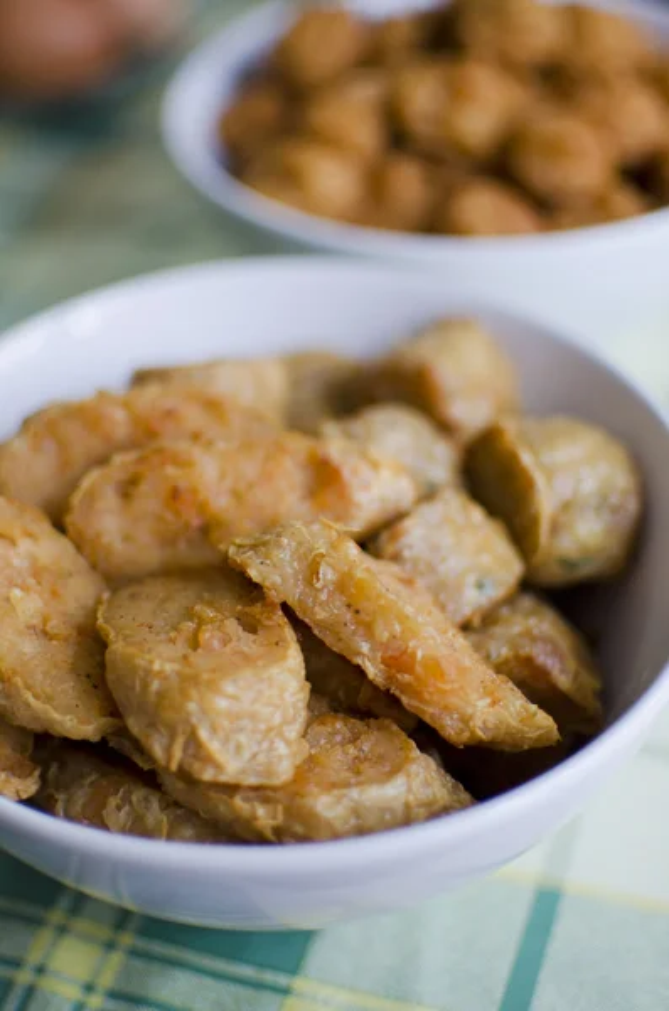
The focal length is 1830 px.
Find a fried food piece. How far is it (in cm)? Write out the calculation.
Location: (224, 499)
Edge pixels: (66, 523), (403, 472)
Span in the image = sqrt((403 - 66)^2 + (523 - 472)^2) = 341 px
True span: about 6.2 cm
Distance = focal length * true span / span in the image = 1830 * 6.2 / 341 = 33.3 cm
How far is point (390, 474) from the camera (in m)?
0.34
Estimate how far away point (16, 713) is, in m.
0.30
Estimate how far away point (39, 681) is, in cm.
30.5
